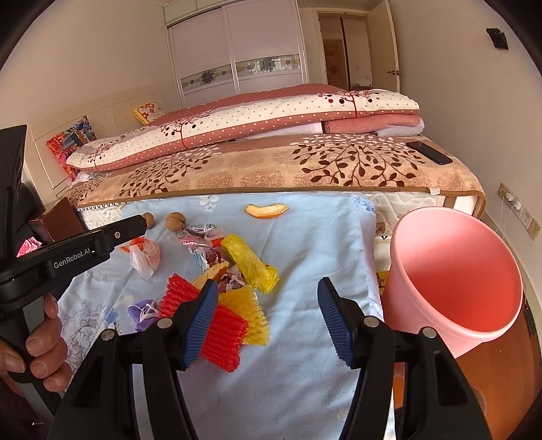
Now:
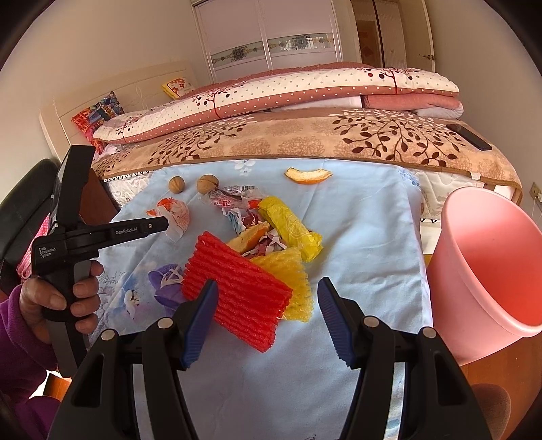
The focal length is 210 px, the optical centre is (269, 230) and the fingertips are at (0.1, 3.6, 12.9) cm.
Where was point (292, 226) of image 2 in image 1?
[250, 263]
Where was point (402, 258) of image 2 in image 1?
[352, 284]
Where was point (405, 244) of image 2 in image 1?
[355, 271]
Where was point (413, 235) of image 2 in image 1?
[363, 261]
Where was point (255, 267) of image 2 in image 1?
[218, 302]
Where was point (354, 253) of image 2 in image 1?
[308, 282]
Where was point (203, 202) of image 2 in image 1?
[172, 240]
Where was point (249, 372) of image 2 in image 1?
[221, 389]
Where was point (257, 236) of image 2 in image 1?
[219, 274]
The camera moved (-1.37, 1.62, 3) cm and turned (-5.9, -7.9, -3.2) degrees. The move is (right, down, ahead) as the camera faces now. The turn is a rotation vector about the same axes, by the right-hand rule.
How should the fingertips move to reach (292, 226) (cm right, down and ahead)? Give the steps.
In image 1: (250, 263)
Lens distortion: small
Corrected for the turn = (250, 263) rotated by (5.9, 7.9, 3.2) degrees = (278, 241)
Disparity in y = 241 - 226 = 15 px
Pixels from centre = 241 - 230 = 11 px
Depth = (focal length × move down - pixels from centre × move ahead) / disparity = (210 × 1.62 - 11 × 3) / 15 = (340.2 - 33) / 15 = 307.2 / 15 = 20.5 cm
Right of the camera = (x - centre x) × depth / focal length = (292 - 269) × 20.5 / 210 = 2.2 cm
Down from the camera = (y - centre y) × depth / focal length = (226 - 230) × 20.5 / 210 = -0.4 cm
From the fingertips = (right, down, depth) - fingertips = (2.2, -0.4, 20.5) - (0.1, 3.6, 12.9) = (2.1, -4.0, 7.6) cm
If I closed now, would that point be between the fingertips? no
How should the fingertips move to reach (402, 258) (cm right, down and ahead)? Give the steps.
In image 1: (352, 284)
Lens distortion: too large to triangulate
Estimated depth ≈ 17.5 cm
Right of the camera ≈ 13.1 cm
Down from the camera ≈ 2.8 cm
From the fingertips = (right, down, depth) - fingertips = (13.1, 2.8, 17.5) - (0.1, 3.6, 12.9) = (13.0, -0.8, 4.6) cm
If I closed now, would that point be between the fingertips? no
